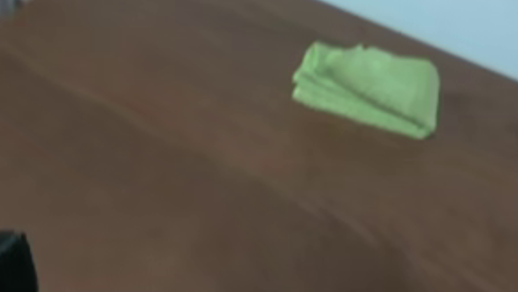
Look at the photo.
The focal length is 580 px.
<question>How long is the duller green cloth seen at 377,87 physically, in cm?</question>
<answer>15.9 cm</answer>
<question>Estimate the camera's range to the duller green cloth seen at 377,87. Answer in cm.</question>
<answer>65.2 cm</answer>
